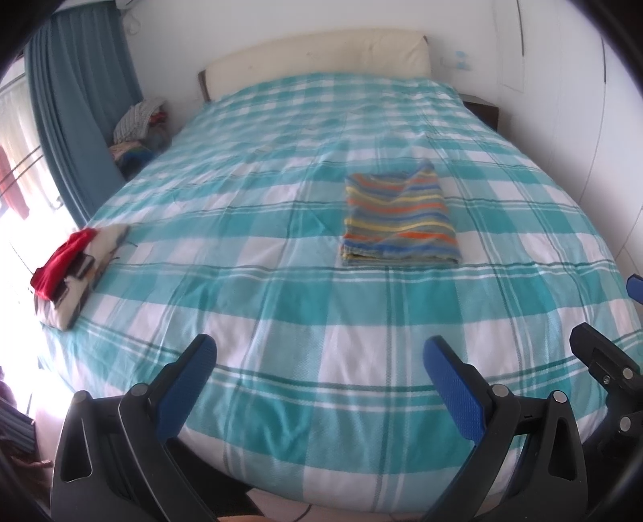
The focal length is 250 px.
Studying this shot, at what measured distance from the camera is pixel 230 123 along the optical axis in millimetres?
1228

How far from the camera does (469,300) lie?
0.28 metres

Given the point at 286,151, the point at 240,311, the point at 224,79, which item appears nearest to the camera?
the point at 240,311

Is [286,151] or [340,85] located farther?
[340,85]

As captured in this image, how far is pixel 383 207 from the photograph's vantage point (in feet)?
1.36

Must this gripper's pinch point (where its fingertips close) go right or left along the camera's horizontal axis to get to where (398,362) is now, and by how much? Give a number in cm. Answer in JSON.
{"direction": "right", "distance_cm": 9.0}

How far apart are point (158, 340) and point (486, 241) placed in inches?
21.74

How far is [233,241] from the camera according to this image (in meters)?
0.45

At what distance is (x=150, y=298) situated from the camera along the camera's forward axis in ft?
1.25

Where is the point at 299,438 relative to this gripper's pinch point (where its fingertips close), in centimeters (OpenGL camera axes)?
(-1.9, -14.3, -8.1)

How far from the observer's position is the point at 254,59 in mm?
1251

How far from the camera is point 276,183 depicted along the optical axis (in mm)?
570

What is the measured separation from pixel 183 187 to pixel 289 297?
602mm

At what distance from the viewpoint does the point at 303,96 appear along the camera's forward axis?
4.006 feet

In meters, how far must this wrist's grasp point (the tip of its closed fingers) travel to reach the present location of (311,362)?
0.16

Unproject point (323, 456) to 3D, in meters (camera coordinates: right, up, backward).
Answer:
(0.005, -0.191, -0.196)

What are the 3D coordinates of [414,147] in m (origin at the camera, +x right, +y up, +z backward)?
(0.264, 0.327, -0.592)

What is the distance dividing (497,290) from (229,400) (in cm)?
37.8

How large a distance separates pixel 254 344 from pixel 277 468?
0.517 feet

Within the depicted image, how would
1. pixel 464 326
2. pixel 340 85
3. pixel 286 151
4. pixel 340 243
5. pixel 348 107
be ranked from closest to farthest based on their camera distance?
pixel 464 326 < pixel 340 243 < pixel 286 151 < pixel 348 107 < pixel 340 85

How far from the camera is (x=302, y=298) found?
33.8 cm

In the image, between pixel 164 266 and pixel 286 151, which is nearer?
pixel 164 266

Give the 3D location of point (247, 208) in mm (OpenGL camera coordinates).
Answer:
(-153, 124, -514)

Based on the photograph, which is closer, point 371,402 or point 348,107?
point 371,402

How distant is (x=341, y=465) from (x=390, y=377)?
110mm

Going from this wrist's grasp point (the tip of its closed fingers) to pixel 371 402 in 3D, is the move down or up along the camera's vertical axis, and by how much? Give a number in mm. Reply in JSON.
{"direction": "down", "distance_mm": 108}

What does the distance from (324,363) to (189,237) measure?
40.0 cm
